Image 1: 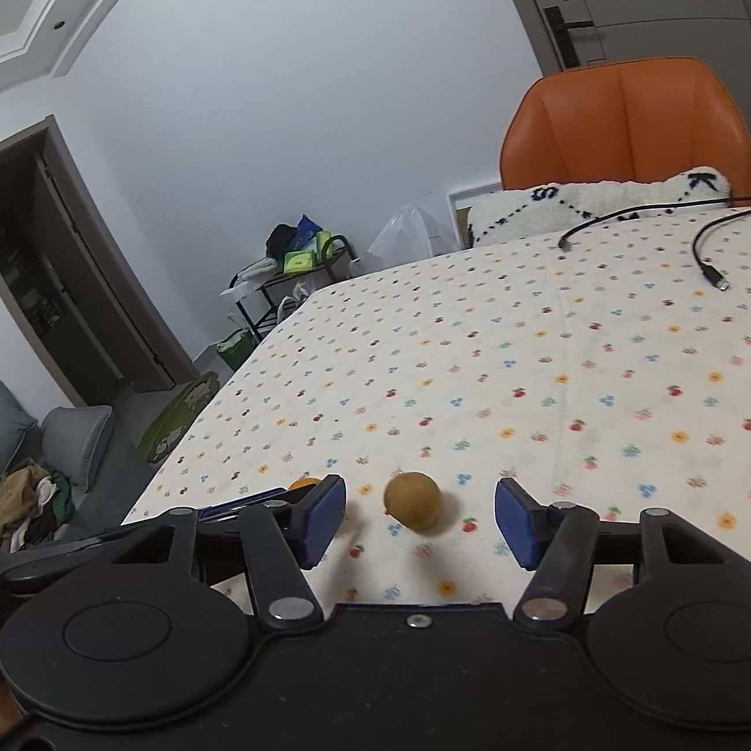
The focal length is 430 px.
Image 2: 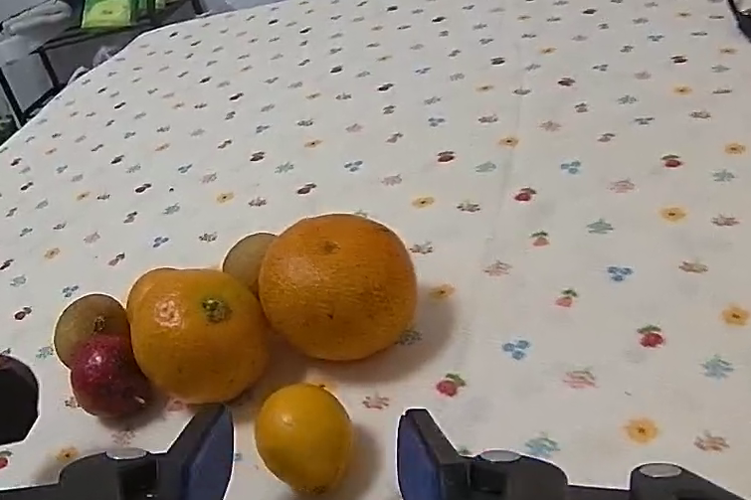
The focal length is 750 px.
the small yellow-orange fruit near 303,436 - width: 23 mm
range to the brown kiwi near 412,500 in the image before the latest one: 182 mm
